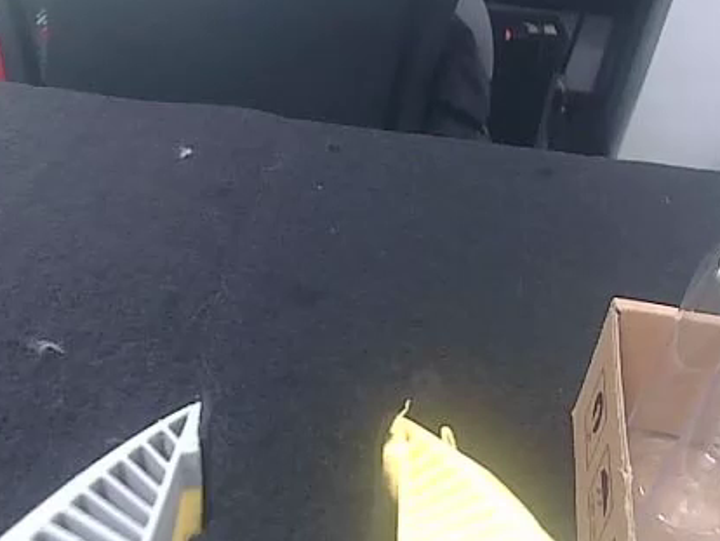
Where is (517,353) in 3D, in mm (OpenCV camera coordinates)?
(65, 35, 337)

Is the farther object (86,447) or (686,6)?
(686,6)

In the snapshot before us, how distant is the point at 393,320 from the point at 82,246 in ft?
0.488

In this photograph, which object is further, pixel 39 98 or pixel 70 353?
pixel 39 98

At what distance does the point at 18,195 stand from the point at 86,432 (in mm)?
166

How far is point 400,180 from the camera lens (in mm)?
441

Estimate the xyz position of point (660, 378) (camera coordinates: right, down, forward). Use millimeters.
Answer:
(99, 36, 272)

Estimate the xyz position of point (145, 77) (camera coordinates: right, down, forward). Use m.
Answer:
(-0.202, -0.182, 0.732)

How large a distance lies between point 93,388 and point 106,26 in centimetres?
51.2

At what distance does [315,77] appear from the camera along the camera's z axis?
710 millimetres

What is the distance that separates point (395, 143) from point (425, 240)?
100mm

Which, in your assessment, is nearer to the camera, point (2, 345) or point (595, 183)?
point (2, 345)

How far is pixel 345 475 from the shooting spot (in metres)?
0.275

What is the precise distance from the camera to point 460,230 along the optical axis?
0.407m

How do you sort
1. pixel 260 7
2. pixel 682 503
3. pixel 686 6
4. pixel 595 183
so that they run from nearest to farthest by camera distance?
1. pixel 682 503
2. pixel 595 183
3. pixel 260 7
4. pixel 686 6

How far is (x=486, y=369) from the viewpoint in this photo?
327 millimetres

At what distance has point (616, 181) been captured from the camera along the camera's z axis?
0.464 meters

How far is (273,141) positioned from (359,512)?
0.257m

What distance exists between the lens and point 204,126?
1.535 ft

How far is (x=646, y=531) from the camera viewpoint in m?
0.260

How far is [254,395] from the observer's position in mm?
299

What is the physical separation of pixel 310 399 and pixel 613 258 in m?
0.182

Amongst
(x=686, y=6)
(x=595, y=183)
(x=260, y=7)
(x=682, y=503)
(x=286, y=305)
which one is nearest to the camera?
(x=682, y=503)
